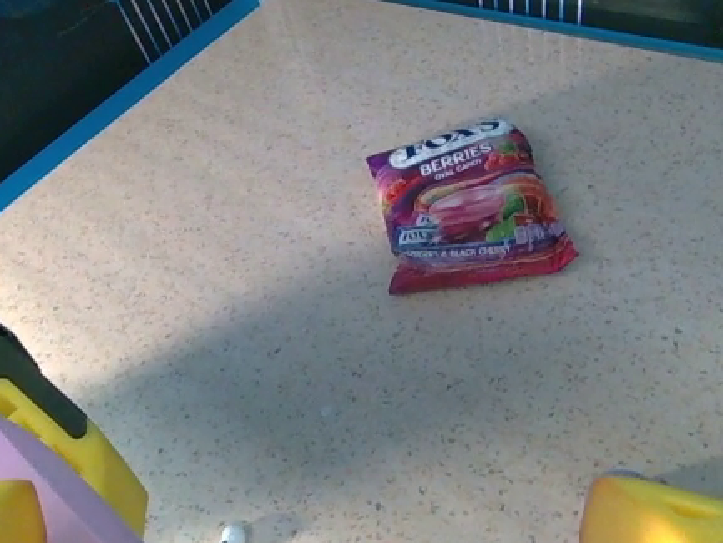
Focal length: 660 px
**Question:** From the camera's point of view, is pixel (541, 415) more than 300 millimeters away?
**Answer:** Yes.

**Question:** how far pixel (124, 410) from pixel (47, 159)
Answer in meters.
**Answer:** 0.389

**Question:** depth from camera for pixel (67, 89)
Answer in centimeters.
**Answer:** 73.7

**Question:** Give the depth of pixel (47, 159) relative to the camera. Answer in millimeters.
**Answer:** 715

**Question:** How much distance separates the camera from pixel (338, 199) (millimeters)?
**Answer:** 552

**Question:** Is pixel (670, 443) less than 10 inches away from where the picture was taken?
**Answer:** No.

